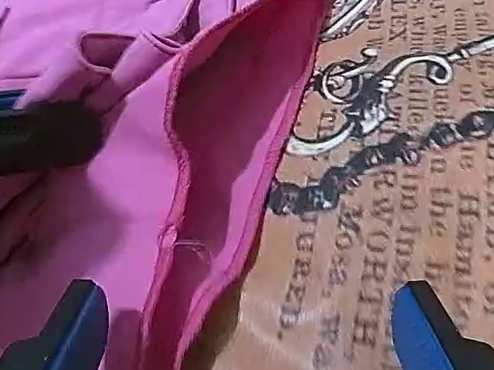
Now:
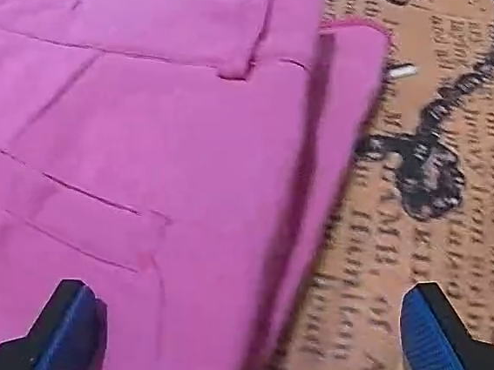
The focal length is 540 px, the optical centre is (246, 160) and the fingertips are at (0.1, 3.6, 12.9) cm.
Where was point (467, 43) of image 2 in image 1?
out of view
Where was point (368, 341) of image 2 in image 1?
[484, 331]
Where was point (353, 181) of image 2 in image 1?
[458, 164]
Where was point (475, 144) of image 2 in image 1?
out of view
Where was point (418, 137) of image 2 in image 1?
out of view
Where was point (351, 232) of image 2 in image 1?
[460, 217]
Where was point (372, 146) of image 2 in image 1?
[475, 124]
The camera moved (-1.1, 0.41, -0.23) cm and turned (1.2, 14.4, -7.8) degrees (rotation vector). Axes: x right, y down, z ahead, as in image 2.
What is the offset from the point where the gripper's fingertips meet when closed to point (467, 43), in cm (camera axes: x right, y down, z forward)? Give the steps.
Same point in image 1: out of view, so can't triangulate
Estimated depth ~ 21.4 cm
Right of the camera ~ 9.5 cm
Down from the camera ~ -5.0 cm
Offset = (right, down, depth) - fingertips = (9.5, -5.0, 21.4) - (0.1, 3.6, 12.9) = (9.4, -8.6, 8.5) cm
Between the fingers? no
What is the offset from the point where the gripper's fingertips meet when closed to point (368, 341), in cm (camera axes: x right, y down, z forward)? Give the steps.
Same point in image 1: (484, 331)
Lens distortion: too large to triangulate
Estimated depth ~ 13.9 cm
Right of the camera ~ 3.4 cm
Down from the camera ~ 5.0 cm
Offset = (right, down, depth) - fingertips = (3.4, 5.0, 13.9) - (0.1, 3.6, 12.9) = (3.3, 1.4, 1.0) cm
Between the fingers? maybe
